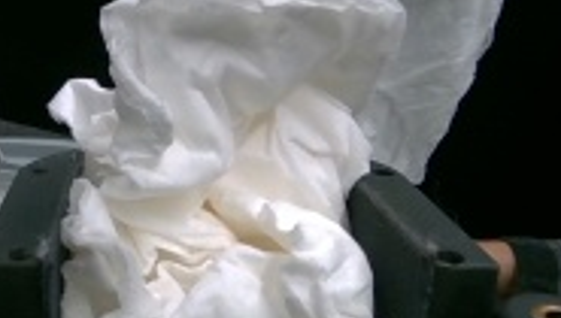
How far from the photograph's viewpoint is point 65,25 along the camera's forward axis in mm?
1323

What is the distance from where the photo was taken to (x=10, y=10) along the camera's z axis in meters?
1.317

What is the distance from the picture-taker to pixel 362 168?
98 millimetres

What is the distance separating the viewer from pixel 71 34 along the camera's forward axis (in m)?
1.333

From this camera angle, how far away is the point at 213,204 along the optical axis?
0.090 metres

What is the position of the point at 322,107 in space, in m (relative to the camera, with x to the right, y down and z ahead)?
(0.006, -0.007, 0.098)

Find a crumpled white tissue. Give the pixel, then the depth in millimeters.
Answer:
(247, 237), 87 millimeters

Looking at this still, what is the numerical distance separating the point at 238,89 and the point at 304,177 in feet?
0.050

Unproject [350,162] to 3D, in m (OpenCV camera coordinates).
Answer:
(0.009, 0.000, 0.097)

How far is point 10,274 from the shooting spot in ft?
0.228

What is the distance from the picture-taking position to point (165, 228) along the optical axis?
8.6 cm

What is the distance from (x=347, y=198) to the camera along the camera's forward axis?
98mm
